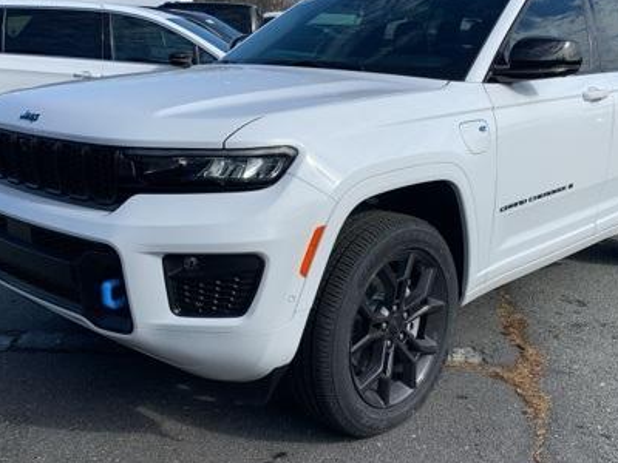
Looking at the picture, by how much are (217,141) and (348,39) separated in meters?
1.60

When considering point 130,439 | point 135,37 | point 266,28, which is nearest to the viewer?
point 130,439

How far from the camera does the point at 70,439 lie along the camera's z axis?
3.13m

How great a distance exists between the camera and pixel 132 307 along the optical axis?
2.60 metres

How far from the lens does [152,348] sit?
266 cm

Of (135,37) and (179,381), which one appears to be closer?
(179,381)

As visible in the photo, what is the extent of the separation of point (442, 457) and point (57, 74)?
273 inches

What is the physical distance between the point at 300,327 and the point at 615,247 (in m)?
3.85

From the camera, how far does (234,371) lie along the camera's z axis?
2.67 metres

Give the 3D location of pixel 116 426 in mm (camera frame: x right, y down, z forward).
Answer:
(-755, 766, 3221)

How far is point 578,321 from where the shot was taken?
14.2 feet

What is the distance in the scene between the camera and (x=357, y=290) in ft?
9.28

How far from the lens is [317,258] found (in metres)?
2.65

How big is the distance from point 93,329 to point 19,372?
113 cm

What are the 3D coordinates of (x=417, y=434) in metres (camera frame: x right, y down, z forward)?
(0.43, 0.80, 3.17)

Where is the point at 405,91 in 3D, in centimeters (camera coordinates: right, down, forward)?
(38, -56, 312)

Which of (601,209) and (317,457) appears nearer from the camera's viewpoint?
(317,457)

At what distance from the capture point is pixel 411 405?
3.21 m

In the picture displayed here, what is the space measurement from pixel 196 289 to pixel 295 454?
834 mm

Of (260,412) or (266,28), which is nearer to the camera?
(260,412)

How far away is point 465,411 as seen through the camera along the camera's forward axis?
11.0 feet

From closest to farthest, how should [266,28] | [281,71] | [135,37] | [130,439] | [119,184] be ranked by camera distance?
[119,184] < [130,439] < [281,71] < [266,28] < [135,37]

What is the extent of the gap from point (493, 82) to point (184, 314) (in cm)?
172
